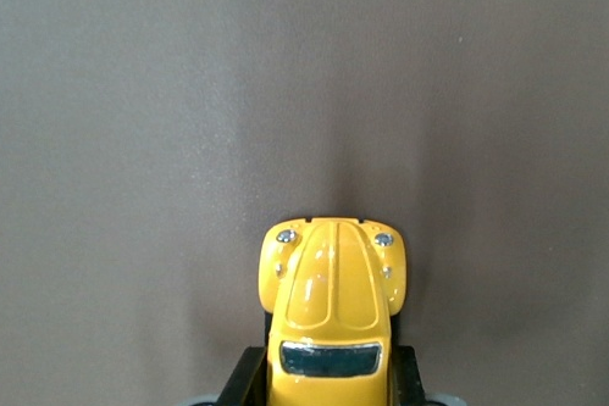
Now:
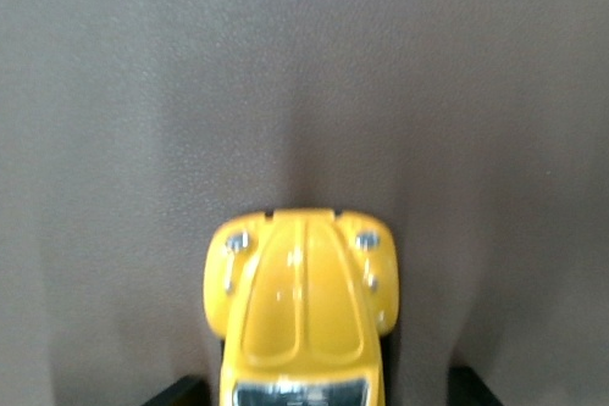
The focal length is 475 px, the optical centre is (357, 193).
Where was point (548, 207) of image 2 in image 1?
out of view
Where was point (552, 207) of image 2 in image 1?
out of view
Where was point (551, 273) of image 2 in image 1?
out of view
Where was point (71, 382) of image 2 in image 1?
out of view
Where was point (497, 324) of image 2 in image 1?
out of view
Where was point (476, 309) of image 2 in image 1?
out of view
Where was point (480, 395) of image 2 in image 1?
on the gripper
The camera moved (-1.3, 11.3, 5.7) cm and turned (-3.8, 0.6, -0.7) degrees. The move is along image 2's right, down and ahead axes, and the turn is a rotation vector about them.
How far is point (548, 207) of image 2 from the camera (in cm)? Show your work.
In image 1: out of view, so can't triangulate
Depth by eye ≈ 13.3 cm
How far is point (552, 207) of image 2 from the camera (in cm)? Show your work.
In image 1: out of view, so can't triangulate
Depth by eye ≈ 13.3 cm
